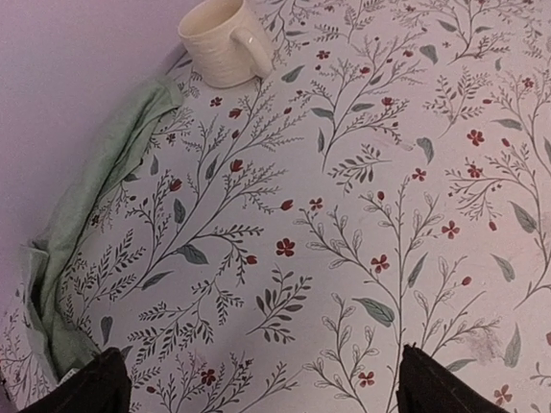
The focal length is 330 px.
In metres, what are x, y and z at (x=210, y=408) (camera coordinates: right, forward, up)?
(-0.052, 0.230, -0.166)

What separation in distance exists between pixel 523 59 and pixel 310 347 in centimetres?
36.5

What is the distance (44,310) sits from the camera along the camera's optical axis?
11.69 inches

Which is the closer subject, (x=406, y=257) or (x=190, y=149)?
(x=406, y=257)

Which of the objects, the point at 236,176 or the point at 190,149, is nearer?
the point at 236,176

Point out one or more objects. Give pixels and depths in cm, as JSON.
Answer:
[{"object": "towel", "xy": [103, 171], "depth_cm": 36.6}]

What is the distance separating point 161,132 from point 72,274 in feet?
0.703

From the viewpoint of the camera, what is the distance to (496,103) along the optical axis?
25.8cm

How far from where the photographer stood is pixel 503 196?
224 mm

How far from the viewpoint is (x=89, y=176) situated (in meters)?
0.360

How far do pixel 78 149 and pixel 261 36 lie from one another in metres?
0.290

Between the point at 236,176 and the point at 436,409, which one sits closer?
the point at 436,409

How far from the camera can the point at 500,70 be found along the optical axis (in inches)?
10.59

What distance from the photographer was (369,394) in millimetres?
200

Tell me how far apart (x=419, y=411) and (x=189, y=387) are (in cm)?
22.0

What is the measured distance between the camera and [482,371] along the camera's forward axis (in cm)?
17.8

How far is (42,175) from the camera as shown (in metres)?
0.365

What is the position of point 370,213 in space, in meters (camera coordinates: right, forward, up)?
(0.077, 0.259, -0.006)
